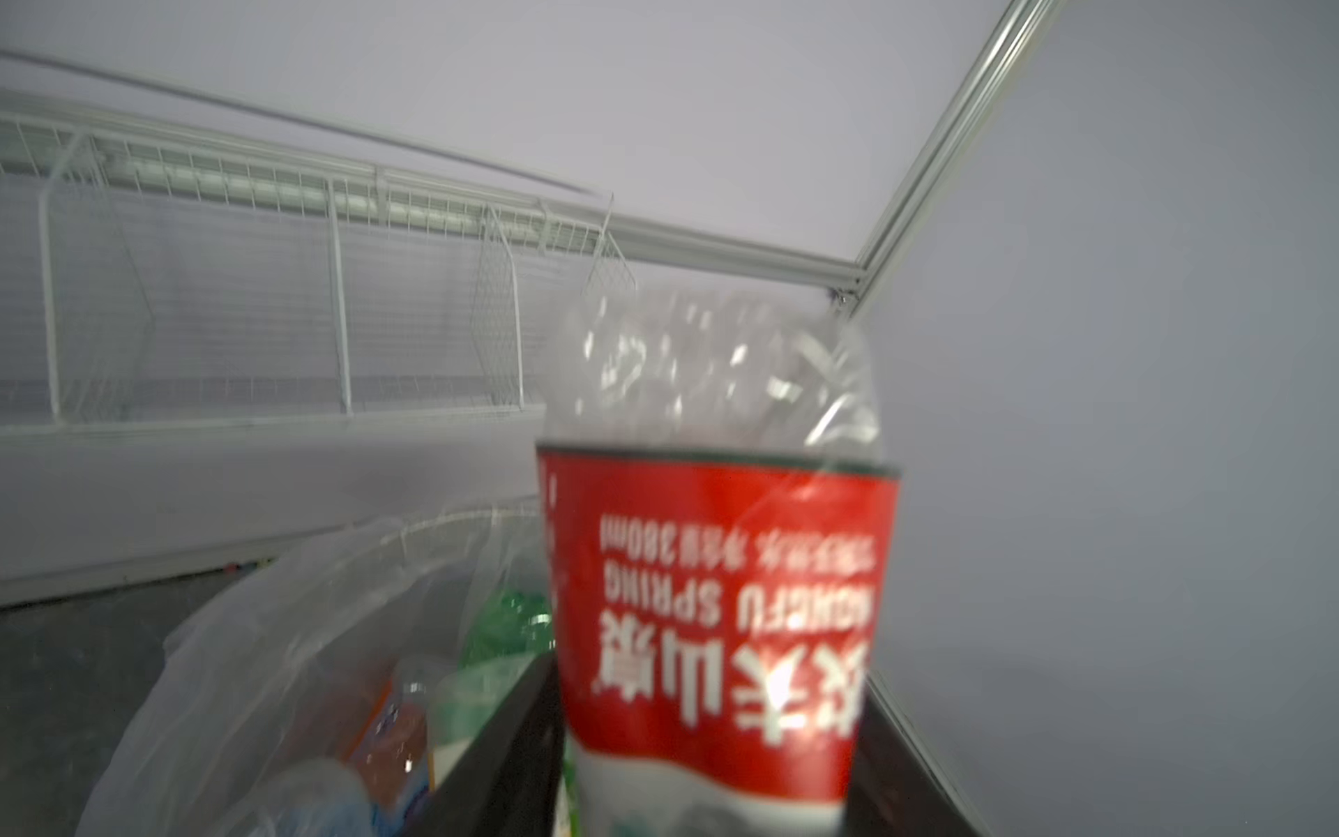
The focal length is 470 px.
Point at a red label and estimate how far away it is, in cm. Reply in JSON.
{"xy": [718, 565], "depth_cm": 5.0}
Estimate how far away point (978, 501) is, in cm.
62.2
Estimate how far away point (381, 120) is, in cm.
34.6
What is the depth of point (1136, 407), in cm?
49.6
